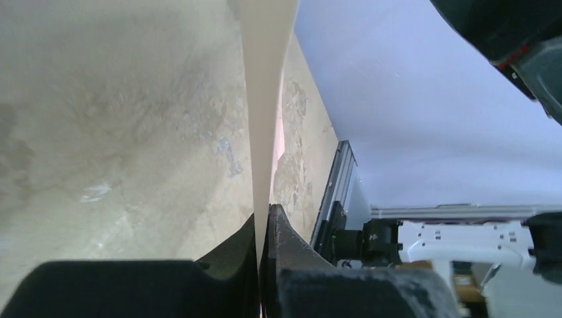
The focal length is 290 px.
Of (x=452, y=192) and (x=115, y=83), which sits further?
(x=452, y=192)

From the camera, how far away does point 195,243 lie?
0.312 metres

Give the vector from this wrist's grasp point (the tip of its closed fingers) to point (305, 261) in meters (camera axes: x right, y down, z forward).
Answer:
(0.014, 0.003, -0.071)

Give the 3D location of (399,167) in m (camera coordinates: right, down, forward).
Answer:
(0.322, 0.018, 0.800)

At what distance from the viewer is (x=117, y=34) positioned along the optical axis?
0.258 metres

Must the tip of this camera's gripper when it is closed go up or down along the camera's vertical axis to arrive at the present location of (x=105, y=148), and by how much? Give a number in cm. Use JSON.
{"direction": "up", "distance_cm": 3.6}

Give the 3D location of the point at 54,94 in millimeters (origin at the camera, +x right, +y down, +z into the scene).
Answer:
(-173, -50, 211)

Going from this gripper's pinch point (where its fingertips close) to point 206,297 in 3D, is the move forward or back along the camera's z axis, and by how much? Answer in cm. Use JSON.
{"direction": "back", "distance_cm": 10.7}

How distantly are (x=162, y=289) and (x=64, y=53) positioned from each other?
0.264 m

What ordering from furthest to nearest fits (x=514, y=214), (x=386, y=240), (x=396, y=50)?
(x=514, y=214) → (x=396, y=50) → (x=386, y=240)

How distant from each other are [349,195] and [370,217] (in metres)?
0.214

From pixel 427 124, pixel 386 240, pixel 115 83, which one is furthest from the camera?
pixel 427 124

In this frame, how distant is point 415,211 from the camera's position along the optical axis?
0.874 m

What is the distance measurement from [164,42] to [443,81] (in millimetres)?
554

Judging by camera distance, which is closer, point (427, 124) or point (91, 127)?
point (91, 127)

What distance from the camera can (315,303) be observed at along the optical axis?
31 mm

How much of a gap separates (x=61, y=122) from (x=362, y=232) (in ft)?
1.745

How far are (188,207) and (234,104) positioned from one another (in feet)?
0.523

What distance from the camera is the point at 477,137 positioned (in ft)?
2.173

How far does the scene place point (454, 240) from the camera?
486 millimetres

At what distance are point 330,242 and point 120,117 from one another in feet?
1.546

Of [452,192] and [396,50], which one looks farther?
[452,192]

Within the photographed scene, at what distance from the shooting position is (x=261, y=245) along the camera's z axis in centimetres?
9.2

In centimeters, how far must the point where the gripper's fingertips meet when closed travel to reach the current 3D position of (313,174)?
45.9

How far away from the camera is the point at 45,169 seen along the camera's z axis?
7.91 inches

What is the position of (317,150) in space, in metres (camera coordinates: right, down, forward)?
(0.069, -0.024, 0.628)

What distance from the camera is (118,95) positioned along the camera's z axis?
0.253 m
